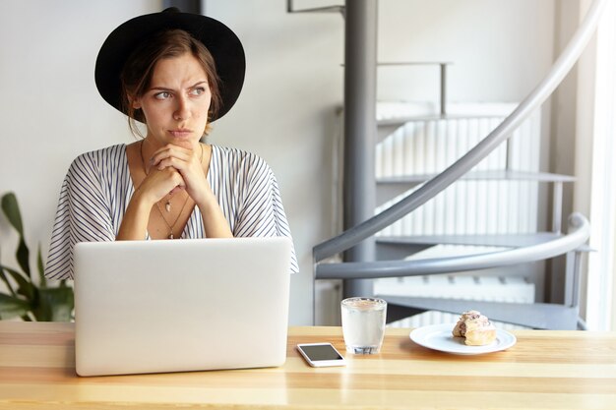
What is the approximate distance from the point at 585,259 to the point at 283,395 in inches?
119

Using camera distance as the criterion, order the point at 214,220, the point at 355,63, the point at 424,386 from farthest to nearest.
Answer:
the point at 355,63, the point at 214,220, the point at 424,386

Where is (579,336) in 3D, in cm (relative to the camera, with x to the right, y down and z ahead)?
(54, 27, 164)

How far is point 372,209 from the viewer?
3.64m

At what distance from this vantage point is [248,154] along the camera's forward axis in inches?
83.3

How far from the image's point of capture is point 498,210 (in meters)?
4.05

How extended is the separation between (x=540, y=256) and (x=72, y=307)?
2060 mm

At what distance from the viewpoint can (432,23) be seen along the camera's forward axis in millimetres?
4121

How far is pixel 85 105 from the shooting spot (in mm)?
4086

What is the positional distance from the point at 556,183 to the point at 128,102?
2341mm

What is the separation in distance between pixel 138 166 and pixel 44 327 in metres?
0.53

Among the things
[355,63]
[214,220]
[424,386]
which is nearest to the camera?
[424,386]

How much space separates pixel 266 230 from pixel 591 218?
7.71 ft

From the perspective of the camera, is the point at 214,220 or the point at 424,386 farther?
the point at 214,220

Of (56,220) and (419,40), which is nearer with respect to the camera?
(56,220)

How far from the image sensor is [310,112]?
4.20 metres

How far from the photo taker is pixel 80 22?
405 cm

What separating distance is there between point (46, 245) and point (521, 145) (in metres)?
2.43

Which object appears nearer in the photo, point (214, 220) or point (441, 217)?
point (214, 220)

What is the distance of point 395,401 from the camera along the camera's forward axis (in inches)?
48.6

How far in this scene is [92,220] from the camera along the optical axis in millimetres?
1898

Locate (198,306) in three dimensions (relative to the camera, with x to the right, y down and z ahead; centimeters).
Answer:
(-18, 17, 136)

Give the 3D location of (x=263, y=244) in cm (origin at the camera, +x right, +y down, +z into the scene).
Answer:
(-7, 7, 136)
